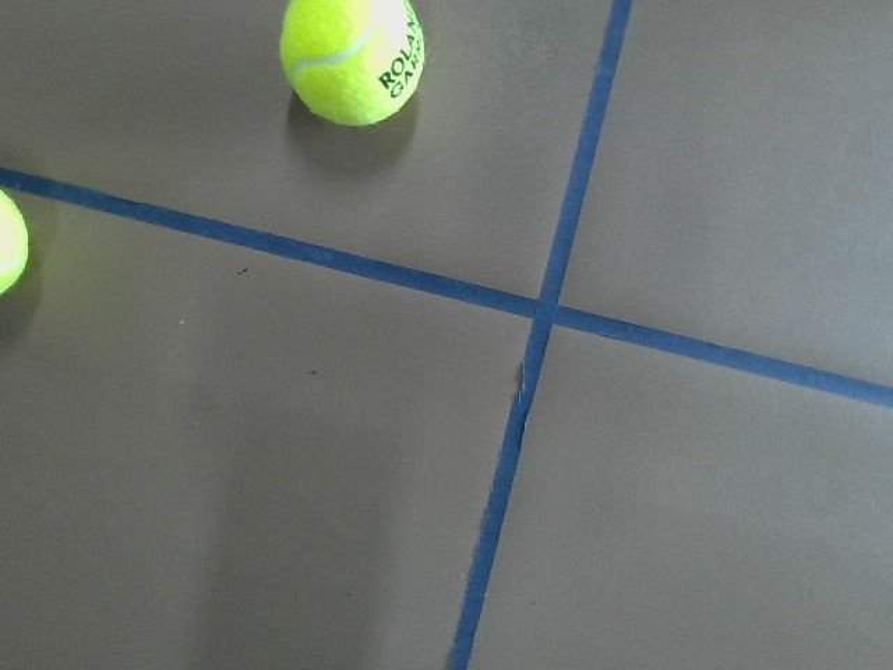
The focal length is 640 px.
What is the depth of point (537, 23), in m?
0.34
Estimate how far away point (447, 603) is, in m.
0.33
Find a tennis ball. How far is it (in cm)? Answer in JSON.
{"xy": [352, 55], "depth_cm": 28.0}
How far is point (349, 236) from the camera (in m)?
0.34
